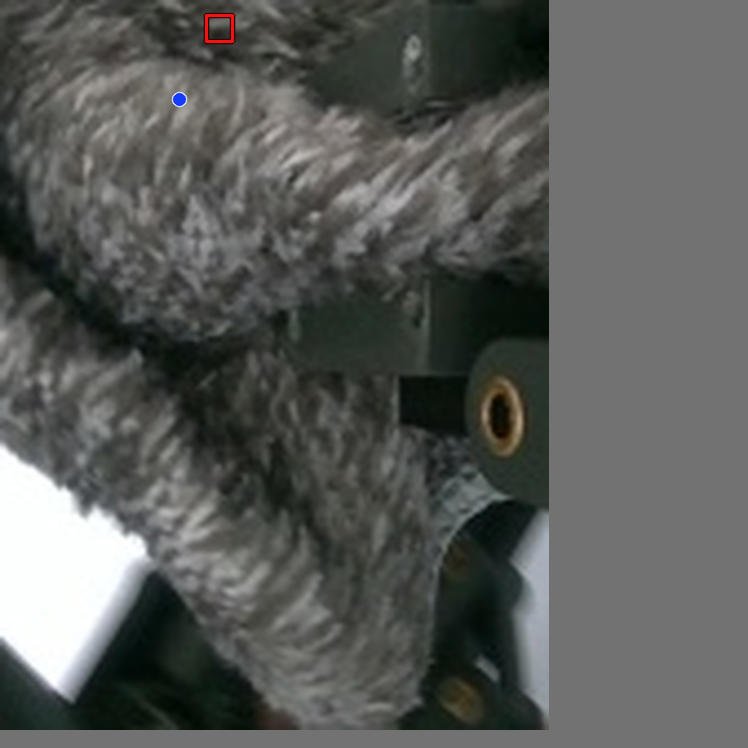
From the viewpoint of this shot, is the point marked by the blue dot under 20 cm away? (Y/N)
Y
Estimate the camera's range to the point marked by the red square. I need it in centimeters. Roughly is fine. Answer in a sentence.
The camera is 10 cm from the point marked by the red square.
